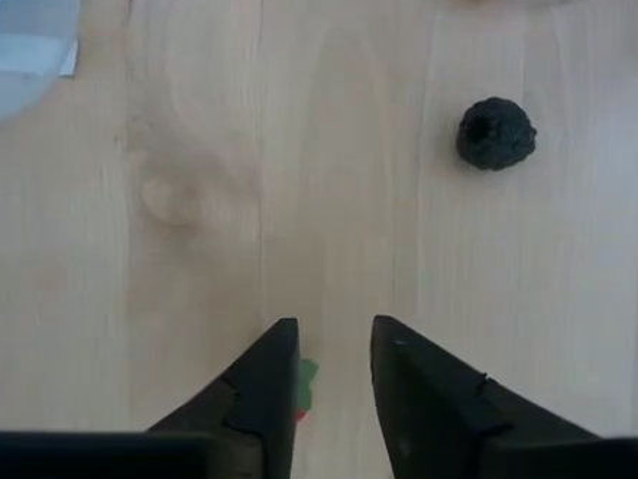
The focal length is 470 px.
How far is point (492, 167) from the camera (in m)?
0.163
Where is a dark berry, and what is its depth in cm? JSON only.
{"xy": [495, 135], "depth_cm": 15.6}
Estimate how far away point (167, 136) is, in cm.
16.1
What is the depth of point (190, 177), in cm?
16.2
